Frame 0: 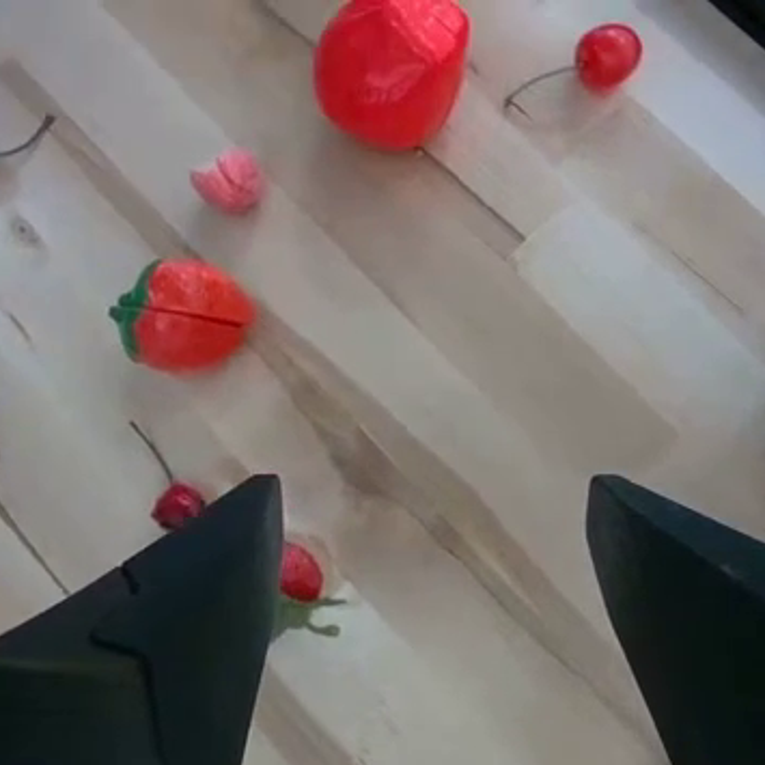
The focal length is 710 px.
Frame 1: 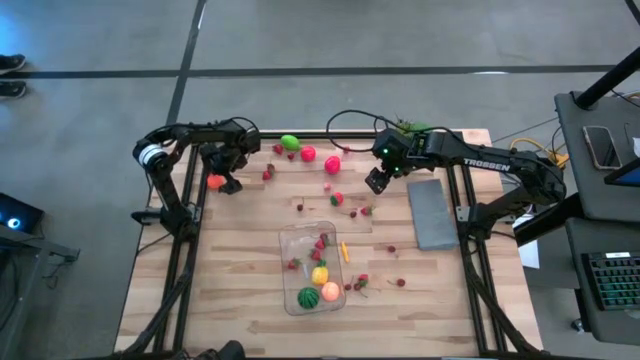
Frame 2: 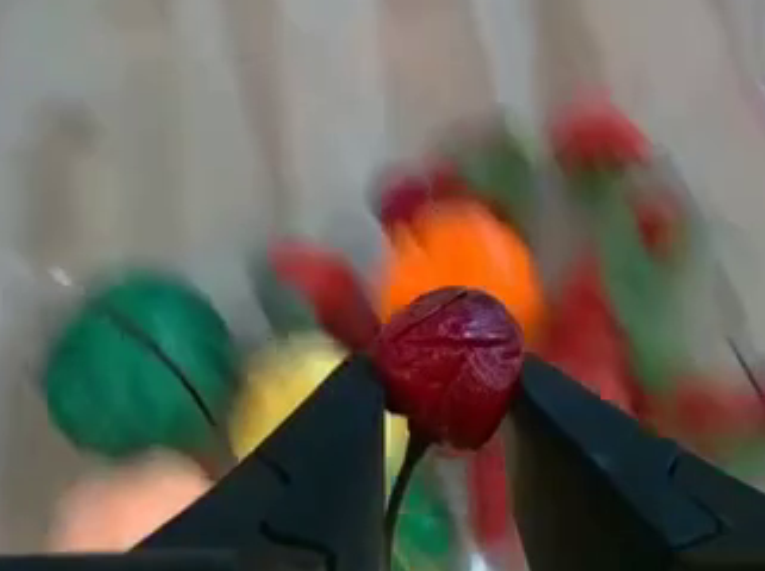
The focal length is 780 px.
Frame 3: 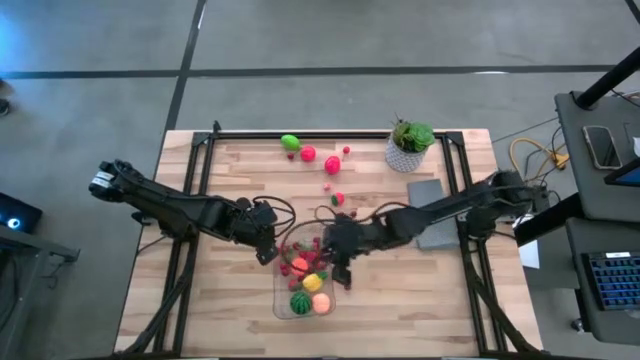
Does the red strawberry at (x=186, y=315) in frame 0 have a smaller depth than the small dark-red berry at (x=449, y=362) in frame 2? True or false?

False.

